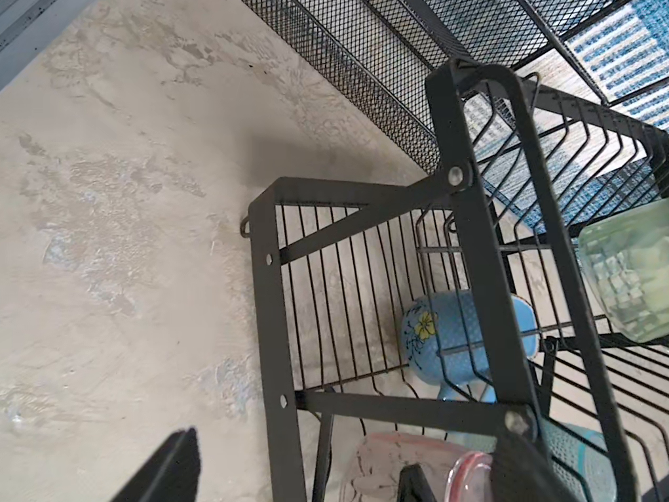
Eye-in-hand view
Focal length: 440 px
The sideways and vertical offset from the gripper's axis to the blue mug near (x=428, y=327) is 7.5 centimetres to the right and 19.3 centimetres down.
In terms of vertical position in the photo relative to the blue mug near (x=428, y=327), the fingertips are further down.
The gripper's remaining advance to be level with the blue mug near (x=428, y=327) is 25.8 centimetres.
